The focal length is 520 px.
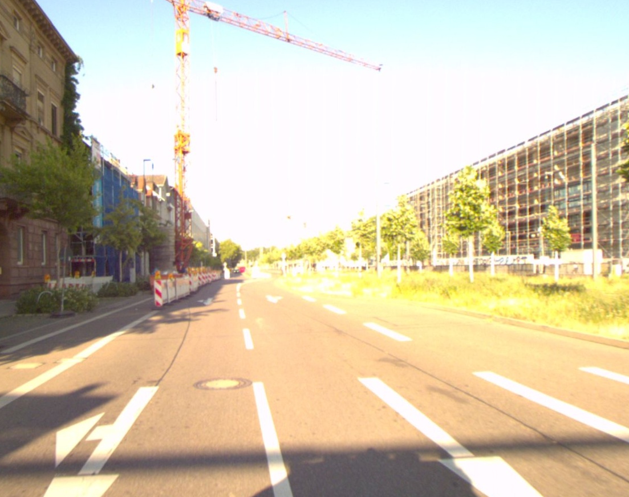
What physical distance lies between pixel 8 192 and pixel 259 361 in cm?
1470

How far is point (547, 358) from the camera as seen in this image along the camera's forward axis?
29.8 ft

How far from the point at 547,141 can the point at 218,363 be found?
273 feet

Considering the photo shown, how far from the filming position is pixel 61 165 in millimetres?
17653

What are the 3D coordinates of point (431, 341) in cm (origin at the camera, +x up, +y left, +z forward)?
(-193, -228, 1099)

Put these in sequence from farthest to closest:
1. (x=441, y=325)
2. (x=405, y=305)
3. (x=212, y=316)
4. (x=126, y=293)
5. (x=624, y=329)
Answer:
1. (x=126, y=293)
2. (x=405, y=305)
3. (x=212, y=316)
4. (x=441, y=325)
5. (x=624, y=329)

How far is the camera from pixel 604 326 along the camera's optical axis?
1124cm

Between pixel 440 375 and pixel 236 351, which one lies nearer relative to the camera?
pixel 440 375

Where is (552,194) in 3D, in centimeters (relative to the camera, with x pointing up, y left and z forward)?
(800, -3504, 8539)

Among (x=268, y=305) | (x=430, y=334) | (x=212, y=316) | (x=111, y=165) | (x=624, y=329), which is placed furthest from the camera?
(x=111, y=165)

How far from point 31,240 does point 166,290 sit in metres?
8.48

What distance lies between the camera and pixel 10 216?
862 inches

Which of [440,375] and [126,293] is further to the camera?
[126,293]

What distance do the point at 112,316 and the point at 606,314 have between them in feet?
48.6

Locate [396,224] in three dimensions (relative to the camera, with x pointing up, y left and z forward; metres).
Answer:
(1.31, -4.43, 31.42)

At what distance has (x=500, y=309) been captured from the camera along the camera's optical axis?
589 inches

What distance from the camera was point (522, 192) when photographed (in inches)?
3348

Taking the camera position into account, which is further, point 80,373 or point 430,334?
point 430,334

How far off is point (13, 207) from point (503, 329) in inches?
761

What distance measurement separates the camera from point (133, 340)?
1192 cm

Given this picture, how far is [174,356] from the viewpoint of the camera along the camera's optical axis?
9595 mm

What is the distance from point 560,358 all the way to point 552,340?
198cm

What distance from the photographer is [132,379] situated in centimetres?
774
